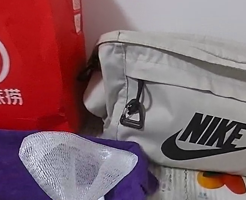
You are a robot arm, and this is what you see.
<question>Say whether the grey Nike bag located at column 200, row 103 sits closer to the lens than the spot at pixel column 192, row 8 does. (Y/N)</question>
<answer>Y</answer>
<question>Estimate the camera's range to the spot at pixel column 200, row 102. Report lengths in mm. Digits only.</question>
<answer>283</answer>
<question>Distance from the grey Nike bag located at column 200, row 103 to the spot at pixel column 183, row 116? Report lengths in mm. Digits only.</question>
<answer>27</answer>
<question>Is the spot at pixel column 104, row 59 at less than 210 millimetres from the camera? (Y/N)</question>
<answer>N</answer>
